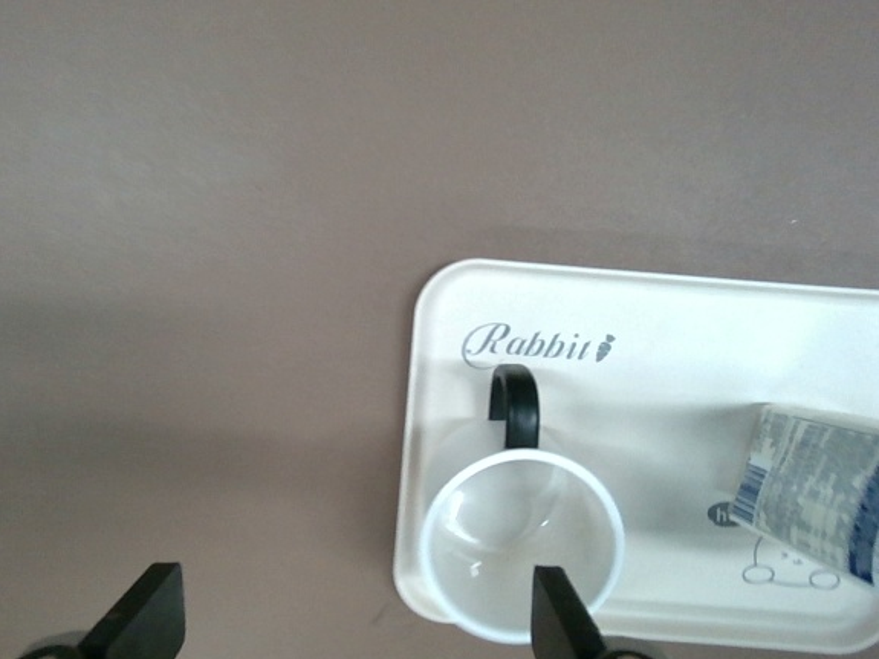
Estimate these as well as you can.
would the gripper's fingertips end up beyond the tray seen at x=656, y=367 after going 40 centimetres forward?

Yes.

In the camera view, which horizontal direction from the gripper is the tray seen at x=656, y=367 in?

Right.

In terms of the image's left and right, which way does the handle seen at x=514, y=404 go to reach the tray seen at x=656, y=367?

Right.

